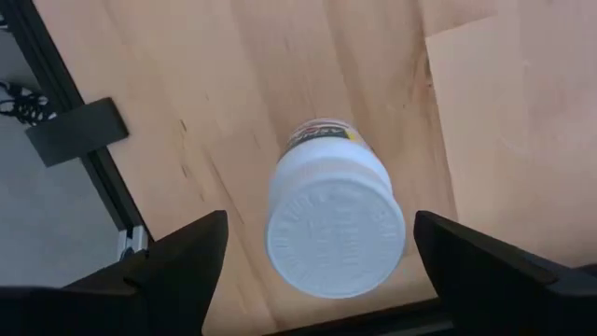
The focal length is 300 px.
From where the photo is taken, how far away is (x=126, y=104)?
17.5cm

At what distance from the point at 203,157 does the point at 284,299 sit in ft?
0.369

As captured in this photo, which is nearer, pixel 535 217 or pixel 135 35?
pixel 135 35

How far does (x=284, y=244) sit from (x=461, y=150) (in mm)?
134

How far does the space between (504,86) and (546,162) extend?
0.054 meters

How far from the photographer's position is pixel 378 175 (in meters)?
0.099

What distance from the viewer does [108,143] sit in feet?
0.575

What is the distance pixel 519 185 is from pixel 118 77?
0.798 feet

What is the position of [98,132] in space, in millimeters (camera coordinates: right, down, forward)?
(-114, -22, 173)

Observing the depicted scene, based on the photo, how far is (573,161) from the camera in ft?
0.568

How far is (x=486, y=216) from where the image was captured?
186mm

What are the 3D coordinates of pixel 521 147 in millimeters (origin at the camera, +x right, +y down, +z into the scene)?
(130, -13, 172)

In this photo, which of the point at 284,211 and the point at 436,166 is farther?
the point at 436,166

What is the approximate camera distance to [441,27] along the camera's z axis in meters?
0.156

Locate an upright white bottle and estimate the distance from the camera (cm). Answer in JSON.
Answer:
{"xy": [337, 229], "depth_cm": 8.9}

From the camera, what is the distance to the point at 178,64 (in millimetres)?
168

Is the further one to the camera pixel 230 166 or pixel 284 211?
pixel 230 166

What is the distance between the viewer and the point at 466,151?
0.572ft
